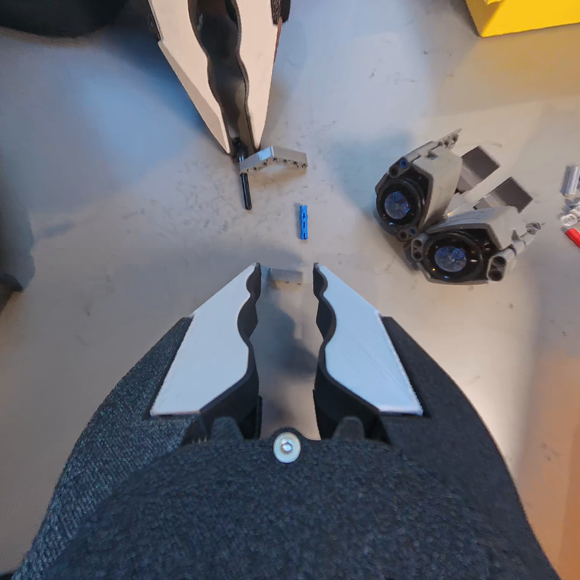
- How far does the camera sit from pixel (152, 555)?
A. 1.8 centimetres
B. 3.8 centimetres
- B. 3.8 centimetres
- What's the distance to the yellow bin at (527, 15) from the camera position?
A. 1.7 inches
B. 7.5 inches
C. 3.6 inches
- B. 7.5 inches
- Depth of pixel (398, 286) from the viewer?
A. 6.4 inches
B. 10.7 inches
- A. 6.4 inches
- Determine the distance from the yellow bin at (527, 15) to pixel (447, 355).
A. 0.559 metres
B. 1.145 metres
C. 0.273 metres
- C. 0.273 metres
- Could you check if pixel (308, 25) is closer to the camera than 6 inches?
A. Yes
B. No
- B. No
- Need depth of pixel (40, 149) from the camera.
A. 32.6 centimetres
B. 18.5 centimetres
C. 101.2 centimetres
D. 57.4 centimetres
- B. 18.5 centimetres
